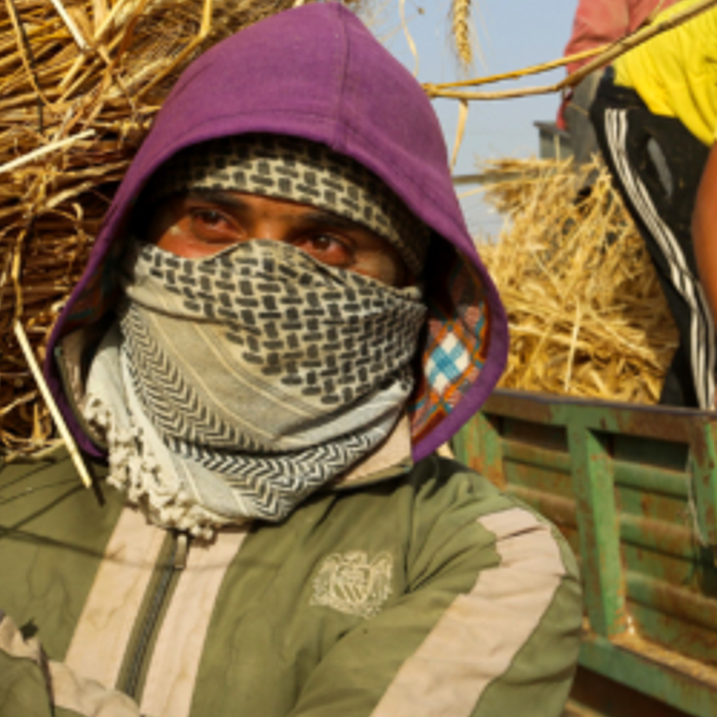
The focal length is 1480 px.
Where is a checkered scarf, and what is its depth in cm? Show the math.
Location: (248, 380)
Opposite edges: (101, 431), (423, 316)
Size in pixels = √((423 − 101)² + (431 − 316)²) = 342 px
Actual size ≈ 28.1 cm
Distance = focal length × actual size / size in pixels = 1480 × 28.1 / 342 = 121.6 cm
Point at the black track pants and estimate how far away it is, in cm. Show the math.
Location: (666, 236)
Opposite edges: (629, 90), (715, 400)
Size in pixels = √((715 − 629)² + (400 − 90)²) = 322 px
Actual size ≈ 56.1 cm
Distance = focal length × actual size / size in pixels = 1480 × 56.1 / 322 = 257.9 cm
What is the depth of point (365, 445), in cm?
126.2
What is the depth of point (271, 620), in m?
1.19
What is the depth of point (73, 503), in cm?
125.7
